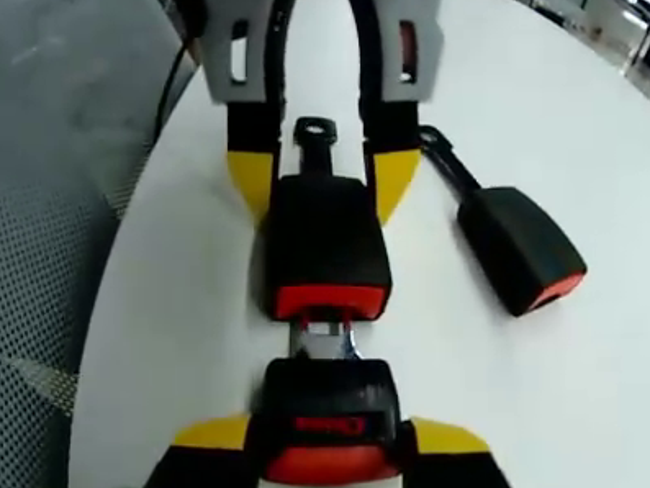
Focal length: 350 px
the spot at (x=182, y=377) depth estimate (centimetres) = 13
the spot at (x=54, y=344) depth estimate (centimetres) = 13
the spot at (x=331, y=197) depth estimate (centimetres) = 16
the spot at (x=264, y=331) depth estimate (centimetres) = 15
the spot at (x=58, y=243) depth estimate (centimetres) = 15
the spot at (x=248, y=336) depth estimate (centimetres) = 15
